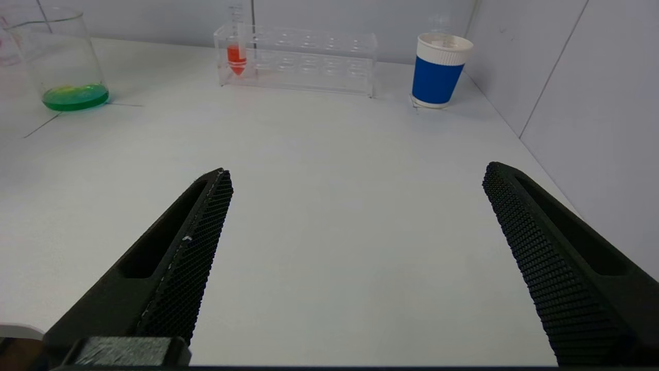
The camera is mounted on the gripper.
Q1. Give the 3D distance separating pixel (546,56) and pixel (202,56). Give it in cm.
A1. 54.1

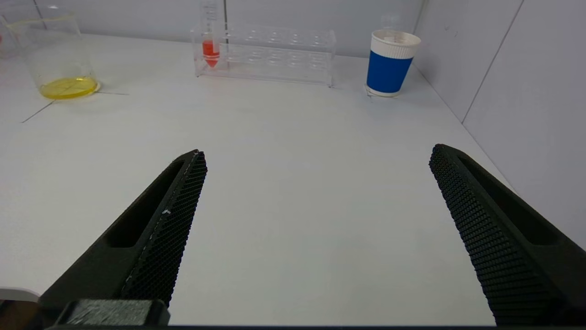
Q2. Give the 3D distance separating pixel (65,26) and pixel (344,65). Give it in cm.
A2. 46.0

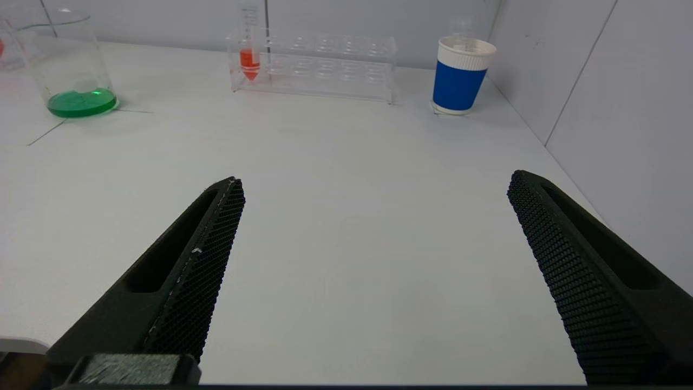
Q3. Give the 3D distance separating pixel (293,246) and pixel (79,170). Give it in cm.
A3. 23.7

